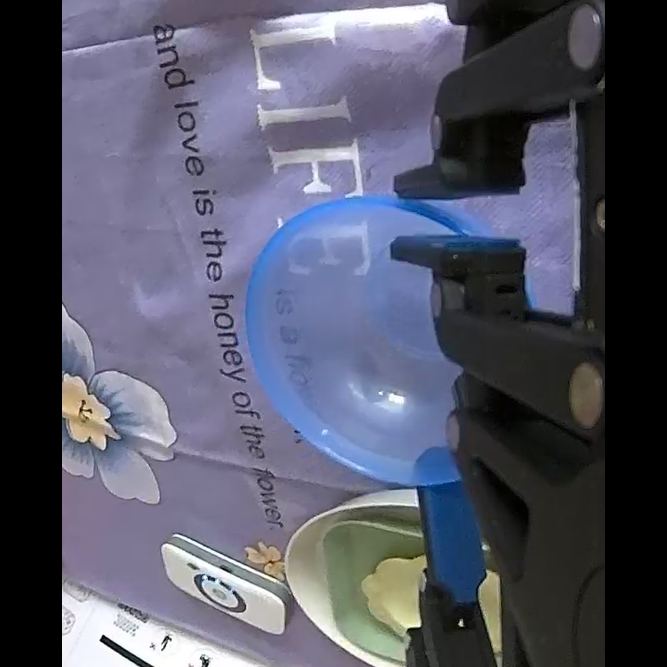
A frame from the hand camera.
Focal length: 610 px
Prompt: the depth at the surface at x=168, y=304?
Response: 304 millimeters

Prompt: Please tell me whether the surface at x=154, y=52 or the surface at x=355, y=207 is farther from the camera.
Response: The surface at x=154, y=52

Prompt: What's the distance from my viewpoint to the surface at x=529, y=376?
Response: 73 millimeters

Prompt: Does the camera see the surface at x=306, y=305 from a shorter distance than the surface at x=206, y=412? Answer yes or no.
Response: Yes

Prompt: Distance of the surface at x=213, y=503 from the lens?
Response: 383 millimeters

